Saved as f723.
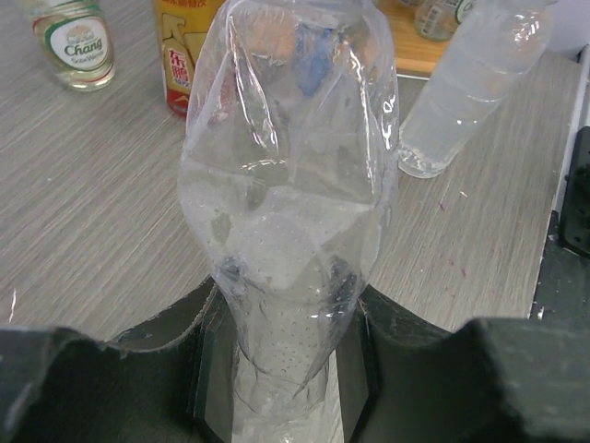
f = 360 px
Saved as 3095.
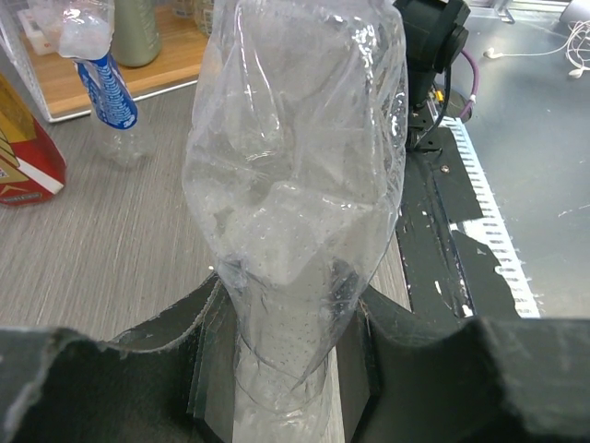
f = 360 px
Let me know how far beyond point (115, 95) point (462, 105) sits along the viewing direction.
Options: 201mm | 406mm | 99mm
201mm
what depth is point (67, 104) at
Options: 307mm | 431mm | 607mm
431mm
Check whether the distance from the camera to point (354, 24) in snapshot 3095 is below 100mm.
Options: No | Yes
Yes
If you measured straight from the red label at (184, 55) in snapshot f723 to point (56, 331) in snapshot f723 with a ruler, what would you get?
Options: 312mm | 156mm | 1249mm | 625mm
312mm
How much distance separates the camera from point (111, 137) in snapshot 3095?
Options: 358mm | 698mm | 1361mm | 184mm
358mm
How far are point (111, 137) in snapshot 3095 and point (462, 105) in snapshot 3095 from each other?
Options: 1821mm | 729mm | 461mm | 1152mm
461mm
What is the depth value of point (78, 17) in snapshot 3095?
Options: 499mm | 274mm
274mm
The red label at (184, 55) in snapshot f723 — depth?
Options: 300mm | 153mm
300mm
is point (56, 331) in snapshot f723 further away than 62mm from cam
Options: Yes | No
No
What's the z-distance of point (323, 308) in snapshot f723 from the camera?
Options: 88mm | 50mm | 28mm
88mm
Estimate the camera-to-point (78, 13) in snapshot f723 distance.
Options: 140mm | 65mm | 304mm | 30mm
304mm
